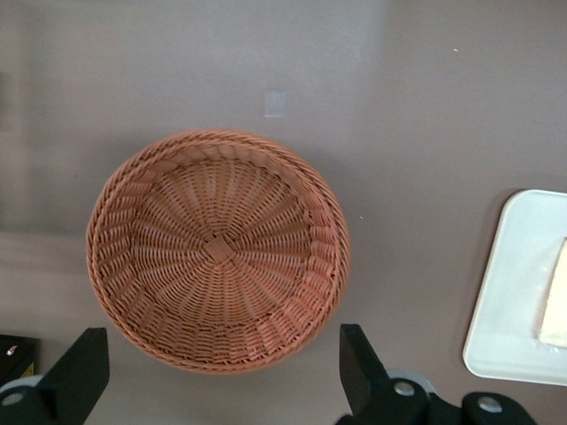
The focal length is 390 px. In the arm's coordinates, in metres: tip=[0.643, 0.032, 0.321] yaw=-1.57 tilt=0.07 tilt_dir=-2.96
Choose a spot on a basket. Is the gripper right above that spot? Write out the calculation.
Basket: pixel (219, 237)
Where the gripper would land: (235, 170)
Error right in the picture: about -0.021 m
Error up in the picture: about -0.083 m
Picture right, in the arm's axes = (cos(yaw), sin(yaw)) = (cos(-1.57), sin(-1.57)) = (0.001, -1.000)
Picture up, in the arm's axes = (-sin(yaw), cos(yaw)) = (1.000, 0.001)
Move = error right * picture right + error up * picture up = -0.021 * (0.001, -1.000) + (-0.083) * (1.000, 0.001) = (-0.083, 0.021) m
Target = tip + move = (0.643, 0.032) + (-0.083, 0.021) = (0.560, 0.053) m
Distance to move = sqrt((-0.083)^2 + 0.021^2) = 0.086 m
Lined up (within 0.02 m)? 0.086 >= 0.02, so no
